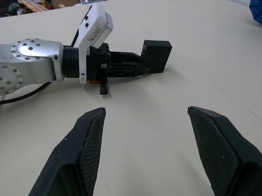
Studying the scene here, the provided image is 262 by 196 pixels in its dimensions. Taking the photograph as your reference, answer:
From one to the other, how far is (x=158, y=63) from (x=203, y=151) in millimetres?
228

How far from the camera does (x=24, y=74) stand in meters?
0.220

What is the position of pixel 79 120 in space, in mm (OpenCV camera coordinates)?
(-24, 11, 78)

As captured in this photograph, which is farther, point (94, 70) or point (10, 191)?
point (94, 70)

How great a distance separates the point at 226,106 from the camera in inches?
9.92

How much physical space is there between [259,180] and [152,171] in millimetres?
129

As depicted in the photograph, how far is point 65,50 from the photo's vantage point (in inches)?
9.45

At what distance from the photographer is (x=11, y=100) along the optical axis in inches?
9.84

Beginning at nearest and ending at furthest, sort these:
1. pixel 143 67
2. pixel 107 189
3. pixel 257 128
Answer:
pixel 107 189 < pixel 257 128 < pixel 143 67

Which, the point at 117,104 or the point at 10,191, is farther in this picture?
the point at 117,104

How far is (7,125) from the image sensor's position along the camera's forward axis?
0.743 ft

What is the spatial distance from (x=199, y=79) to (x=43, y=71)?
9.96 inches

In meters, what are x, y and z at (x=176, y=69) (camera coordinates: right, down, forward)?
(0.087, -0.054, 0.314)

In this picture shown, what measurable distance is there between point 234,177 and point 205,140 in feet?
0.074

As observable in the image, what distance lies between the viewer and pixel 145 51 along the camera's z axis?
273mm

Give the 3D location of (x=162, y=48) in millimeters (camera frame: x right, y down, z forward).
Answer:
(52, -81, 273)

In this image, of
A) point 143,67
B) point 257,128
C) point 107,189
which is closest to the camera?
point 107,189

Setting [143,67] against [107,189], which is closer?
[107,189]

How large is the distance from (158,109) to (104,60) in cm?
10.5

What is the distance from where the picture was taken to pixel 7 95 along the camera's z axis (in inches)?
10.36

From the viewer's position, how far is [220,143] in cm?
6.7

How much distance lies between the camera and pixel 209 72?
31.0cm
